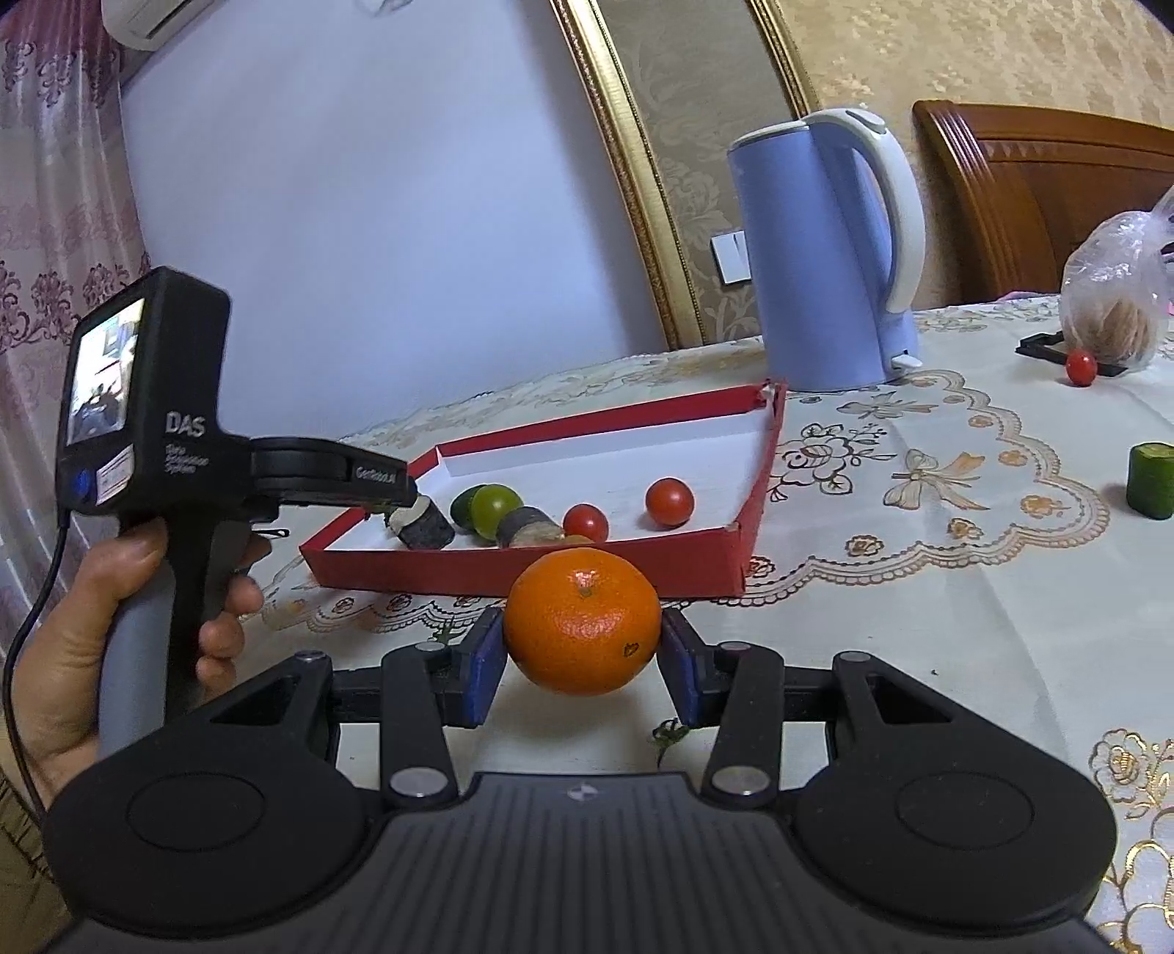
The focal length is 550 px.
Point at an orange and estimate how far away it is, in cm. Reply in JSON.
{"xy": [580, 621], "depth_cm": 11.7}
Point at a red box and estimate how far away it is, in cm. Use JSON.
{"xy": [715, 439], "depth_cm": 39.2}
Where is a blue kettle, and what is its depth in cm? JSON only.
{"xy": [833, 266], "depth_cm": 38.2}
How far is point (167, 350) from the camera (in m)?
0.134
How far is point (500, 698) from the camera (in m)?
0.216
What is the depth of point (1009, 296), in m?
0.727
